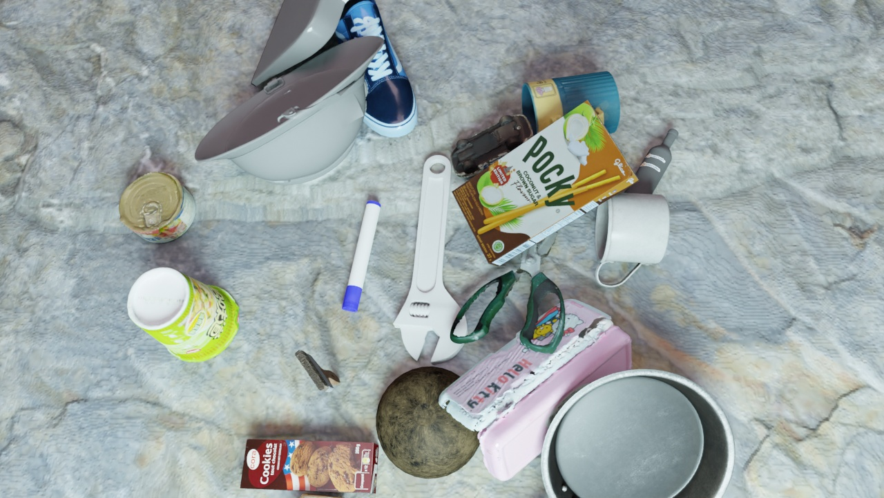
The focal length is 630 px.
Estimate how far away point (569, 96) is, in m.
0.745
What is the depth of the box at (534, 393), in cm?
67.7
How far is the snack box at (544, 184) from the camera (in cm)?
72.2
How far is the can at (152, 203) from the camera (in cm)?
82.2
